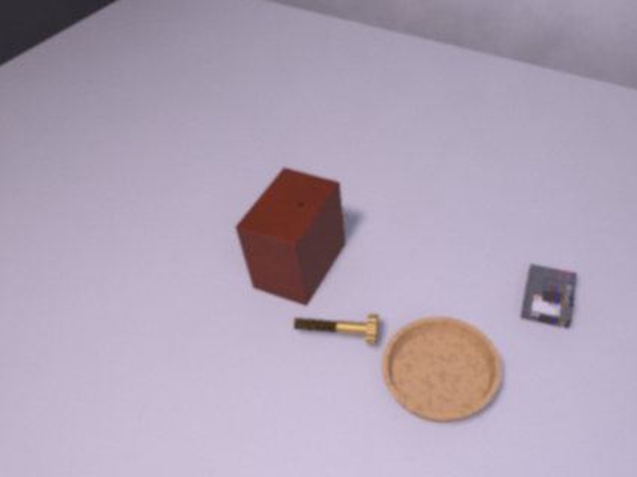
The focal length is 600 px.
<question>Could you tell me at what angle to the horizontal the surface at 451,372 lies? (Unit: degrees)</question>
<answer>0°</answer>
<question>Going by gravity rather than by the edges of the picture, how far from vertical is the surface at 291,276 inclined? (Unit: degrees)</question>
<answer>0°</answer>
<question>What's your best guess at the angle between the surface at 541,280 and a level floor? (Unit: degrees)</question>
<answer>0°</answer>
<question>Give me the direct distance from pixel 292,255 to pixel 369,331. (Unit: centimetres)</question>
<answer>8.1cm</answer>
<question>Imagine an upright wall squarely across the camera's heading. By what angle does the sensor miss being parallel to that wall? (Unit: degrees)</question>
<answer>45°</answer>
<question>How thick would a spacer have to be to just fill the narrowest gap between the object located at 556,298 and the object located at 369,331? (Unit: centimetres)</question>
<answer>11.1cm</answer>
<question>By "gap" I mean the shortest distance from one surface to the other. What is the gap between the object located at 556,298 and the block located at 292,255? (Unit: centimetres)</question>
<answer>15.9cm</answer>
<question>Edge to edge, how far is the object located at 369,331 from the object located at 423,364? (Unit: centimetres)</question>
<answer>0.9cm</answer>
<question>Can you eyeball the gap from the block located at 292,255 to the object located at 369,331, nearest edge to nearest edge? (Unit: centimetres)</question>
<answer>2.1cm</answer>
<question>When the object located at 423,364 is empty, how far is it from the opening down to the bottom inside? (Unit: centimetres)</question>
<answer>1.1cm</answer>
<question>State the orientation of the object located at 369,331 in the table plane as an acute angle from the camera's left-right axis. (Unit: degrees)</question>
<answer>10°</answer>
